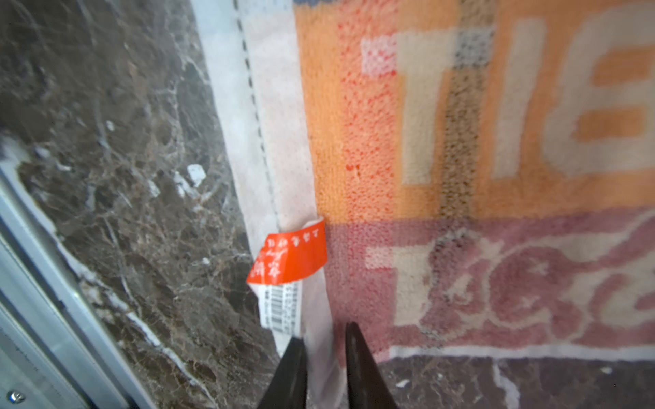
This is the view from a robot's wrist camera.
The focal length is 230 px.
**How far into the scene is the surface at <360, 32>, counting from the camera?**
6.2 cm

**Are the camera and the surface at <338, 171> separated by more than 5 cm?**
yep

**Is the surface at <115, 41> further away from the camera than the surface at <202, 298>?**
nope

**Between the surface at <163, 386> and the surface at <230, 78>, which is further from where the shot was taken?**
the surface at <163, 386>

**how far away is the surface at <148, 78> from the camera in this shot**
7.8 cm

